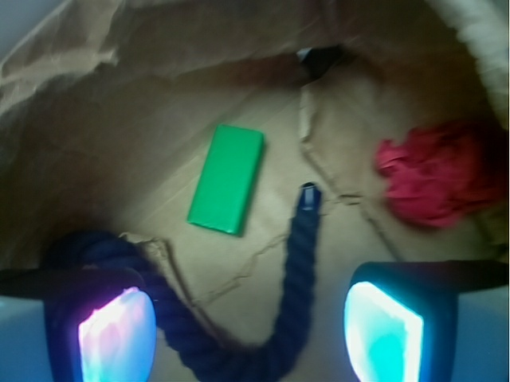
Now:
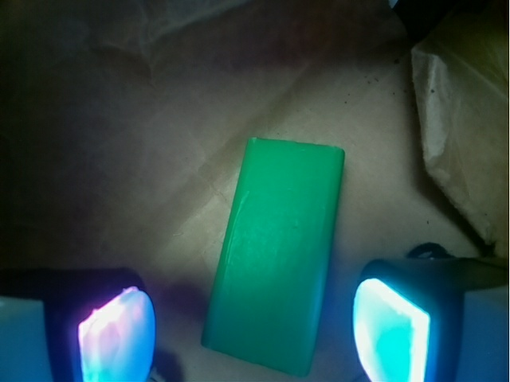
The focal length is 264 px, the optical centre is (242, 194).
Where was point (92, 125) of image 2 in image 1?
[139, 108]
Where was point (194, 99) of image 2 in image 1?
[191, 101]
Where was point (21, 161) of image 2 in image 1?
[103, 121]
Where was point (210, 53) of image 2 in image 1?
[201, 79]
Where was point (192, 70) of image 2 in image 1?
[191, 86]
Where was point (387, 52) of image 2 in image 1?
[299, 85]
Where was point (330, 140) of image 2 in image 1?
[262, 130]
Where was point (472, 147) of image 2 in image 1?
[334, 138]
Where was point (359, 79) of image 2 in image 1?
[281, 98]
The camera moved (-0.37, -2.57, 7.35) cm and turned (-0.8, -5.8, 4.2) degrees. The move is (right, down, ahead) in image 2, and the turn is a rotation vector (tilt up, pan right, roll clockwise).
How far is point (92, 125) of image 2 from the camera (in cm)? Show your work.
In image 1: (139, 108)
Lens distortion: small
Corrected for the turn = (139, 108) rotated by (0.8, 5.8, -4.2) degrees = (162, 114)
Shift in x = 162 - 92 = 70 px
Pixels from centre = 162 - 242 = -80 px
Depth = (focal length * move right - pixels from centre * move ahead) / shift = (264 * (-0.37) - (-80) * 7.35) / 70 = (-97.68 - (-588)) / 70 = 490.32 / 70 = 7.0 cm
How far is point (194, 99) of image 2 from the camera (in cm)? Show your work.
In image 1: (191, 101)
Lens distortion: small
Corrected for the turn = (191, 101) rotated by (0.8, 5.8, -4.2) degrees = (211, 101)
Shift in x = 211 - 194 = 17 px
Pixels from centre = 211 - 242 = -31 px
Depth = (focal length * move right - pixels from centre * move ahead) / shift = (264 * (-0.37) - (-31) * 7.35) / 17 = (-97.68 - (-227.85)) / 17 = 130.17 / 17 = 7.7 cm
